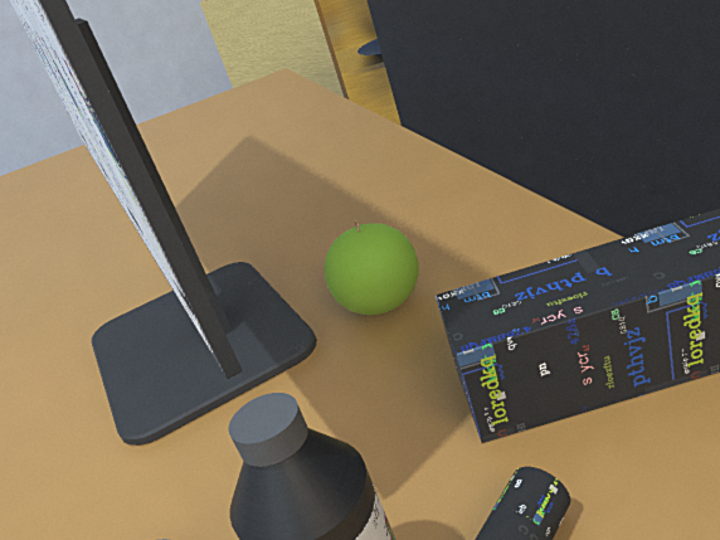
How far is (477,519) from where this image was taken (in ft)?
1.303

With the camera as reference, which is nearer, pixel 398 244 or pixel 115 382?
pixel 398 244

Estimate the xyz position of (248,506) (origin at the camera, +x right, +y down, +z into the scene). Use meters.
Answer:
(-0.046, 0.098, 0.300)

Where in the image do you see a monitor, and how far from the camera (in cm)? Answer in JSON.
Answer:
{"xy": [157, 332], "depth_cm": 67.5}

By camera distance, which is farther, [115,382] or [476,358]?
[115,382]

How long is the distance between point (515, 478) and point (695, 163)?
57.7 cm

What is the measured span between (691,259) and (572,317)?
0.084 metres

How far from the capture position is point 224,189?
0.998 meters

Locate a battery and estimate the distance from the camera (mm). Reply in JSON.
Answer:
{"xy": [517, 529], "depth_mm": 346}

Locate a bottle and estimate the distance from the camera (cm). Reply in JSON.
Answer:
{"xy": [307, 502], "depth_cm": 29.3}

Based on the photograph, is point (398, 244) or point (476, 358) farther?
point (398, 244)

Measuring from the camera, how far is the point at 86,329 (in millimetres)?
749

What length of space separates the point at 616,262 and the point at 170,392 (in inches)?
14.02

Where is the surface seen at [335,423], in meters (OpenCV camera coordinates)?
(-0.017, 0.108, 0.504)

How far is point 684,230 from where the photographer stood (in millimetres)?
450

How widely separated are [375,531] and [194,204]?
73.3 centimetres

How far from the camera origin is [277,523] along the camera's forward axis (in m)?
0.293

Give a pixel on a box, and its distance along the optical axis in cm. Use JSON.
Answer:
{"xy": [618, 321], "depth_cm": 41.0}

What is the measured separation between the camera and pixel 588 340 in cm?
41.5

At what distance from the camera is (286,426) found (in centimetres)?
28.9

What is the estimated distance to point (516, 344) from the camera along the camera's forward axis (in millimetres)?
411
